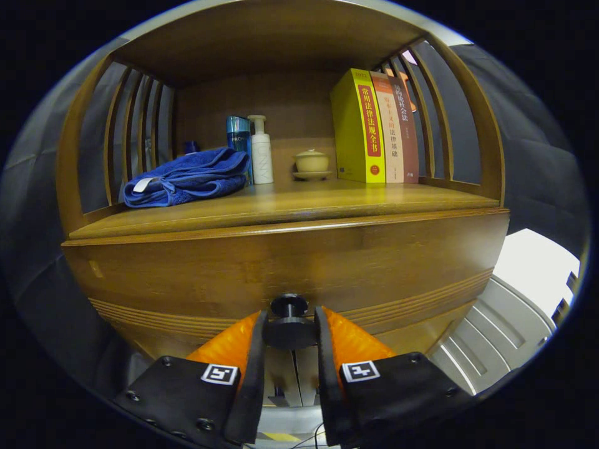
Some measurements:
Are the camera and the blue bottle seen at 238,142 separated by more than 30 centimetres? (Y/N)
Y

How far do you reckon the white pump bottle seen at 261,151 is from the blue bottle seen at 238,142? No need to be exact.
Close to 6 centimetres.

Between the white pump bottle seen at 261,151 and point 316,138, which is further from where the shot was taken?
Point 316,138 is further.

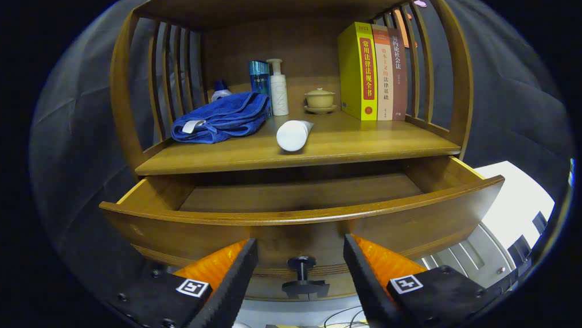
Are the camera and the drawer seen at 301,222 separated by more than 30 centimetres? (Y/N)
N

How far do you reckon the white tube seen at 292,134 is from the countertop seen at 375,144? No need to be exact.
Close to 12 centimetres.

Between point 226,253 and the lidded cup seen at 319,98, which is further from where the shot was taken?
The lidded cup seen at 319,98 is further.

